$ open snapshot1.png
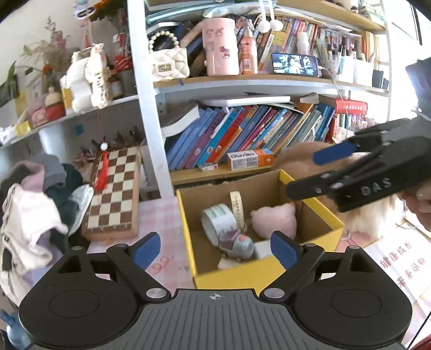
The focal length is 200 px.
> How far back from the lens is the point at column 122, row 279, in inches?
2.8 inches
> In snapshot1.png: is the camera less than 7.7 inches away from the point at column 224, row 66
no
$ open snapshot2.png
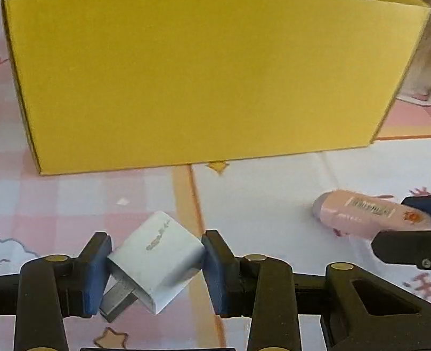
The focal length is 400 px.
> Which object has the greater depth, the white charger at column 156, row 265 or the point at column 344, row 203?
the point at column 344, row 203
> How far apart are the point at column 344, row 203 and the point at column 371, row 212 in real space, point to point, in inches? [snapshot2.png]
0.7 inches
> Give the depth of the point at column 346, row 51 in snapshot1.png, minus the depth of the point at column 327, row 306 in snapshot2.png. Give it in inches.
14.0 inches
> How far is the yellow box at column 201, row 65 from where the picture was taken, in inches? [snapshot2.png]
7.7 inches
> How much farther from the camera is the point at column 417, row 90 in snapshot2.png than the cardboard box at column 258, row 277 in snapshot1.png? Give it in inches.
4.1 inches
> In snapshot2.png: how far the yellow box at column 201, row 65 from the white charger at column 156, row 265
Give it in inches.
4.2 inches
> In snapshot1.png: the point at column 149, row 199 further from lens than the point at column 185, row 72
yes
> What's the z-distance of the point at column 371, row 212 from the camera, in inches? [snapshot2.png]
8.2 inches
